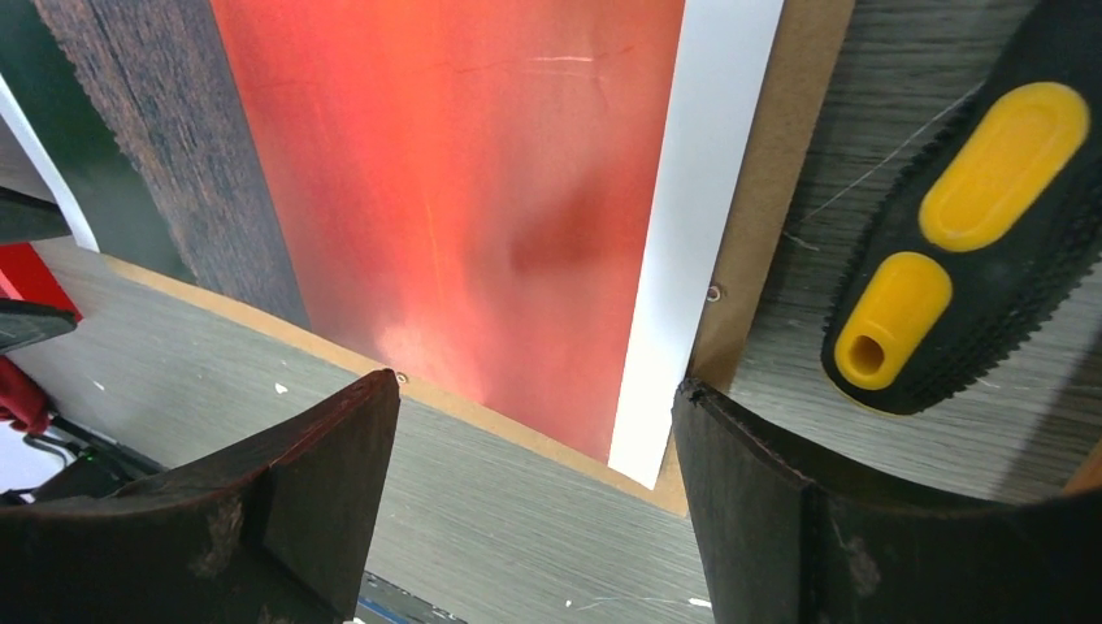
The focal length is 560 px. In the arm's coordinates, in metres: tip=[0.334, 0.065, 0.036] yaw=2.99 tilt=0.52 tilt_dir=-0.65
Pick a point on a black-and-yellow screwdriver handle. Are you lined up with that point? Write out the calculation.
Black-and-yellow screwdriver handle: at (981, 241)
Going straight down, the gripper lands at: (567, 340)
Error right in the image ≈ 0.076 m
Error up in the image ≈ 0.064 m
Image right, in the arm's axes = (cos(yaw), sin(yaw)) = (cos(2.99), sin(2.99)) = (-0.989, 0.151)
Image up, in the arm's axes = (-sin(yaw), cos(yaw)) = (-0.151, -0.989)
Move = error right · image right + error up · image up = 0.076 · (-0.989, 0.151) + 0.064 · (-0.151, -0.989) = (-0.085, -0.052) m
Target = tip + move = (0.334, 0.065) + (-0.085, -0.052) = (0.249, 0.013) m
Length of the move = √((-0.085)² + (-0.052)²) = 0.100 m
Lined up (within 0.02 m)? 0.100 ≥ 0.02, so no
